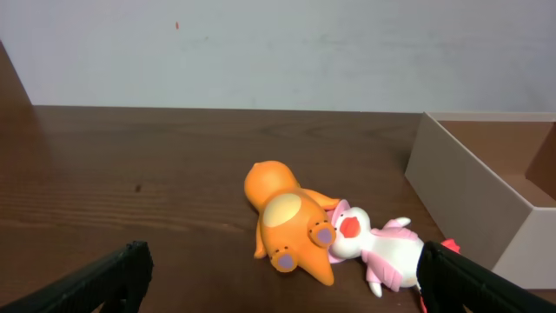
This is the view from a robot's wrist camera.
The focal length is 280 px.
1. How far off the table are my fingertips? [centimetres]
16.6 cm
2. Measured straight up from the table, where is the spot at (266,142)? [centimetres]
0.0 cm
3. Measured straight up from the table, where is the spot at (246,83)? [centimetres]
5.7 cm
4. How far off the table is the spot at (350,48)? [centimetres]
13.1 cm
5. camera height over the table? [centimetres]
24.6 cm
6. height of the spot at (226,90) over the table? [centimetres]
4.1 cm
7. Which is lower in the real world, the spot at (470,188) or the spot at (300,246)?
The spot at (300,246)
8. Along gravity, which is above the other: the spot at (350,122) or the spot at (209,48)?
The spot at (209,48)
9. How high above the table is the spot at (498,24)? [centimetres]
18.0 cm
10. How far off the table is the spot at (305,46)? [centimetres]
13.2 cm
